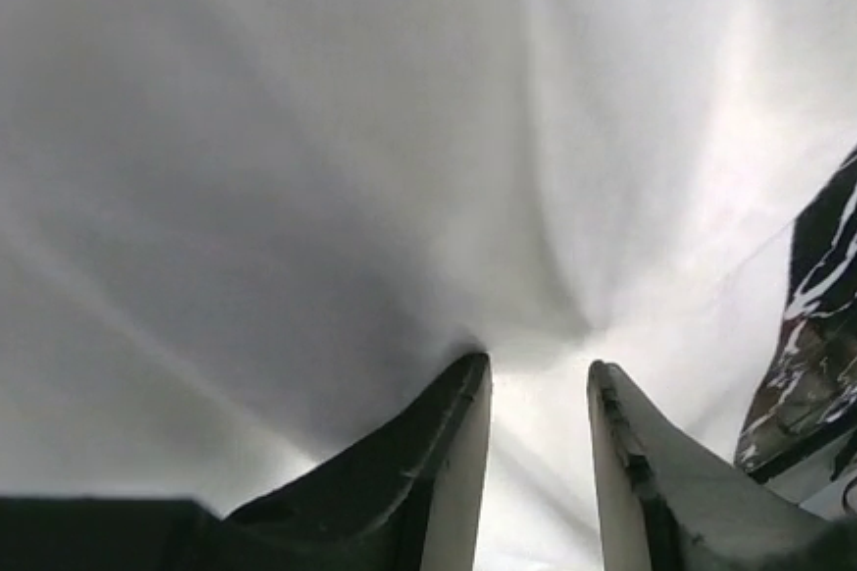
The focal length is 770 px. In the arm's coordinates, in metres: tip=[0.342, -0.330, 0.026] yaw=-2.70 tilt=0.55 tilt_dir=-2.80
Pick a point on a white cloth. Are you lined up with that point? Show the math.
White cloth: pixel (316, 93)
Where the gripper would land: (526, 359)
Error right in the image ≈ -0.024 m
Error up in the image ≈ 0.072 m
Image right, in the arm's axes = (cos(yaw), sin(yaw)) = (cos(-2.70), sin(-2.70)) = (-0.904, -0.427)
Image up, in the arm's axes = (-sin(yaw), cos(yaw)) = (0.427, -0.904)
Move = error right * image right + error up * image up = -0.024 * (-0.904, -0.427) + 0.072 * (0.427, -0.904) = (0.052, -0.055) m
Target = tip + move = (0.342, -0.330) + (0.052, -0.055) = (0.394, -0.385) m
Distance to move = sqrt(0.052^2 + (-0.055)^2) = 0.076 m
Lined up (within 0.02 m)? 0.076 >= 0.02, so no
